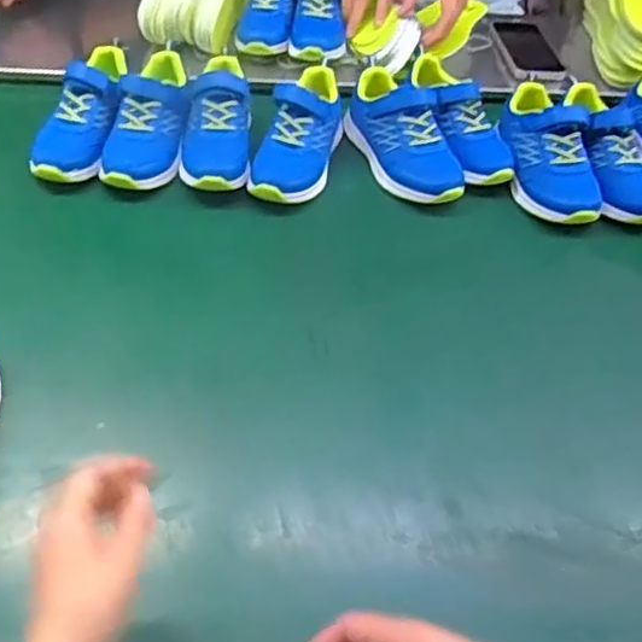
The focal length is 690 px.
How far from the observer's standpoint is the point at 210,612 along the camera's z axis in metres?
0.531

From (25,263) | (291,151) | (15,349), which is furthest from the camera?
(291,151)

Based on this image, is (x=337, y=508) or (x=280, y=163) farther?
(x=280, y=163)

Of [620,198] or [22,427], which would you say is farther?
[620,198]

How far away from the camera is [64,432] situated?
584mm

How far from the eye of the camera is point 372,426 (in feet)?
2.043

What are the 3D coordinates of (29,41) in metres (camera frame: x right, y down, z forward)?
(-0.442, -0.420, 1.026)

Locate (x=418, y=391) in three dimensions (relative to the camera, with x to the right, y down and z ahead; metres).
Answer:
(0.090, 0.068, 0.658)

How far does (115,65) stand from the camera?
882 mm

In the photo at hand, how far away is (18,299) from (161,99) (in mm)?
303

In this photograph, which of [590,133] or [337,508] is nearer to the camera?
[337,508]

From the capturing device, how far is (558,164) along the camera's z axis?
849mm

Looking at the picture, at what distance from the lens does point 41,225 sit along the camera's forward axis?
76.4 centimetres

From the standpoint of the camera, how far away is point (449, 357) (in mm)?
695

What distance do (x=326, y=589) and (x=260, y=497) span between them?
0.301ft

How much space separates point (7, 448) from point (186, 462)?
0.155m

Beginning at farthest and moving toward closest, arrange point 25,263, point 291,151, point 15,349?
1. point 291,151
2. point 25,263
3. point 15,349

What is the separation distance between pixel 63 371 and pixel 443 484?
1.206ft

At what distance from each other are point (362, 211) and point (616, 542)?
42.9 centimetres

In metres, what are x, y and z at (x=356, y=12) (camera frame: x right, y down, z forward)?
(0.046, -0.429, 0.994)

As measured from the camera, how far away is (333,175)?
863 mm

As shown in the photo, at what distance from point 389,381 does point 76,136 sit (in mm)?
469

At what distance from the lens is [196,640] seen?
519mm
